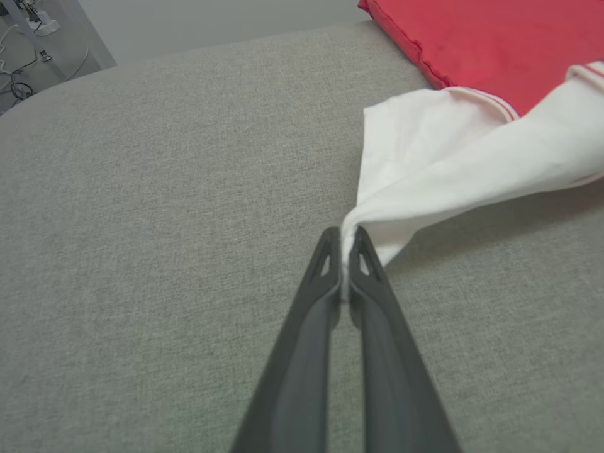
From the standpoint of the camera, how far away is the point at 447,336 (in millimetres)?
125

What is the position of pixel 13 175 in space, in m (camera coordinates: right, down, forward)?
(-0.211, -0.037, 0.234)

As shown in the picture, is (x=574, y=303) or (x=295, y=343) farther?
(x=574, y=303)

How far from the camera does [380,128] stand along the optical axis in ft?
0.494

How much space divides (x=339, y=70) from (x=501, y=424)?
0.240 m

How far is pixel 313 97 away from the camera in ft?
0.719

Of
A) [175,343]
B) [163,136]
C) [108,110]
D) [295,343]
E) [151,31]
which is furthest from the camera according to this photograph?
[151,31]

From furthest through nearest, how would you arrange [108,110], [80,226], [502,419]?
1. [108,110]
2. [80,226]
3. [502,419]

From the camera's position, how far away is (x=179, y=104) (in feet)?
0.795

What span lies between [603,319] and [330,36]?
29.2 cm

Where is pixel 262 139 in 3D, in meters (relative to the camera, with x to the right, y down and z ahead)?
(-0.025, -0.057, 0.202)

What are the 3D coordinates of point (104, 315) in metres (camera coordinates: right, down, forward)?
(-0.094, 0.043, 0.155)

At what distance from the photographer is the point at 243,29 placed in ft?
1.668

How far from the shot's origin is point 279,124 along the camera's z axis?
0.208m

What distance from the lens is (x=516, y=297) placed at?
12.7 cm

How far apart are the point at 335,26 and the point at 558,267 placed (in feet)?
0.945

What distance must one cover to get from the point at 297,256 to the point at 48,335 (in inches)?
4.94

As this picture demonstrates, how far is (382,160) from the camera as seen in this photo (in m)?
0.145

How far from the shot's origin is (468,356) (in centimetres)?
12.0

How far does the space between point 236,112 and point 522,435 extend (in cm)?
23.7

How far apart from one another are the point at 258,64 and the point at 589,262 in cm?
26.7

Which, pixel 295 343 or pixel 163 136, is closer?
pixel 295 343
